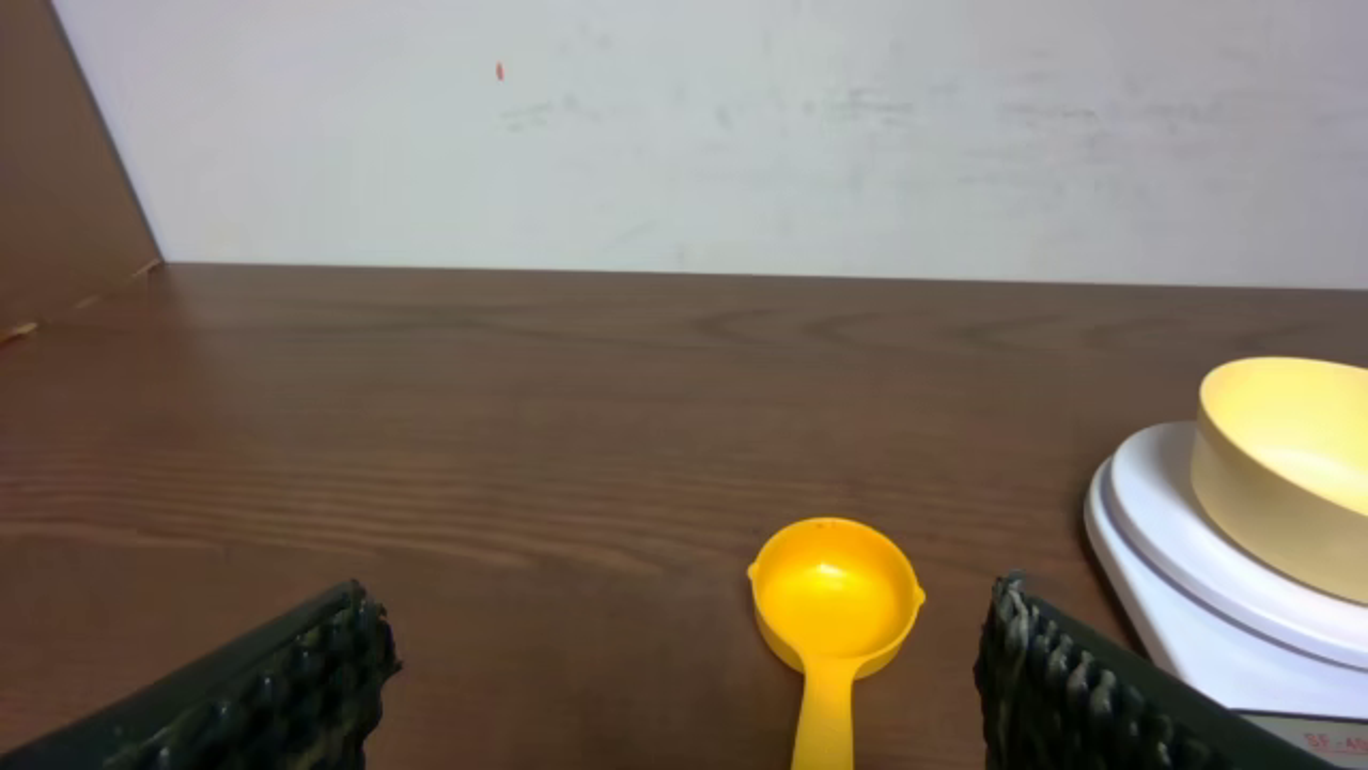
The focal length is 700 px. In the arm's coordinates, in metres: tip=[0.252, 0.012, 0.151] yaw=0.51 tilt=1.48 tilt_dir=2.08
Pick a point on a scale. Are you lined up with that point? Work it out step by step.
Scale: at (1255, 638)
Spot straight below the gripper: below the image
Offset right in the image ≈ 0.213 m
Offset up in the image ≈ 0.108 m
Image right, in the arm's axes = (cos(yaw), sin(yaw)) = (cos(0.51), sin(0.51)) = (0.873, 0.488)
Image up, in the arm's axes = (-sin(yaw), cos(yaw)) = (-0.488, 0.873)
Move = offset right * image right + offset up * image up = 0.213 * (0.873, 0.488) + 0.108 * (-0.488, 0.873) = (0.133, 0.198) m
Goal = tip + move = (0.252, 0.012) + (0.133, 0.198) = (0.385, 0.210) m
Length of the move = sqrt(0.133^2 + 0.198^2) = 0.239 m
Lined up (within 0.02 m)? 0.239 >= 0.02, so no
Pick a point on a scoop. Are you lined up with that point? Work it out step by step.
Scoop: at (838, 595)
Spot straight below the gripper: below the image
Offset right in the image ≈ 0.063 m
Offset up in the image ≈ 0.141 m
Image right, in the arm's axes = (cos(yaw), sin(yaw)) = (cos(0.51), sin(0.51)) = (0.873, 0.488)
Image up, in the arm's axes = (-sin(yaw), cos(yaw)) = (-0.488, 0.873)
Move = offset right * image right + offset up * image up = 0.063 * (0.873, 0.488) + 0.141 * (-0.488, 0.873) = (-0.014, 0.154) m
Goal = tip + move = (0.252, 0.012) + (-0.014, 0.154) = (0.238, 0.166) m
Length of the move = sqrt((-0.014)^2 + 0.154^2) = 0.155 m
Lined up (within 0.02 m)? 0.155 >= 0.02, so no
